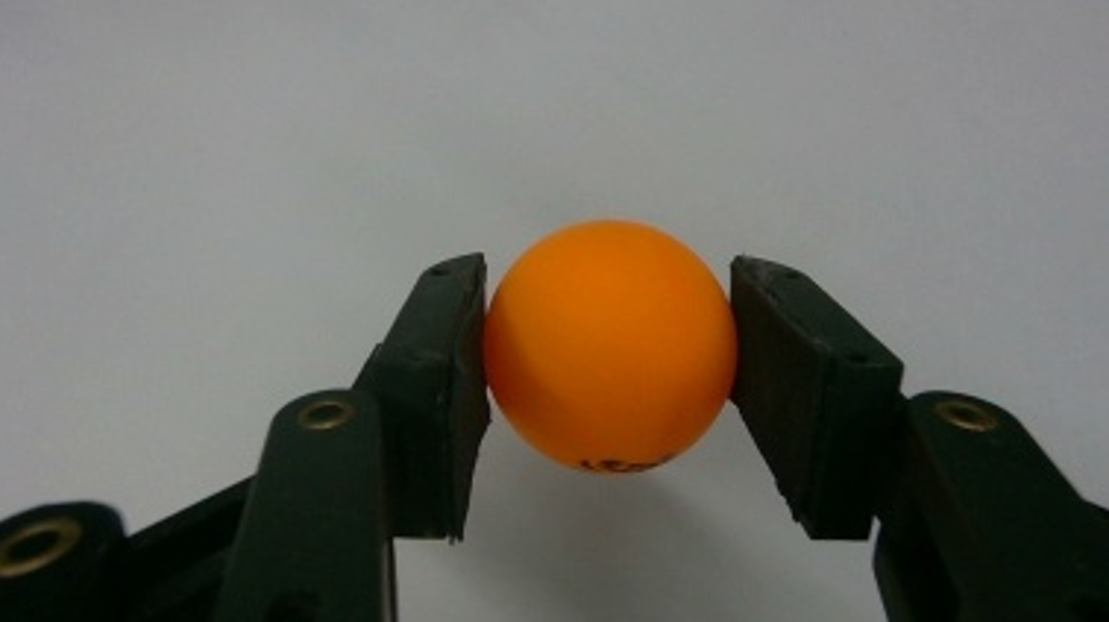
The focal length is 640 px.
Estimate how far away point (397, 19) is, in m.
0.209
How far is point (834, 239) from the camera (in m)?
0.175
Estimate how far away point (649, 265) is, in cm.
8.7
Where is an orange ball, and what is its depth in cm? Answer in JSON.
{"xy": [611, 347], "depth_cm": 8.3}
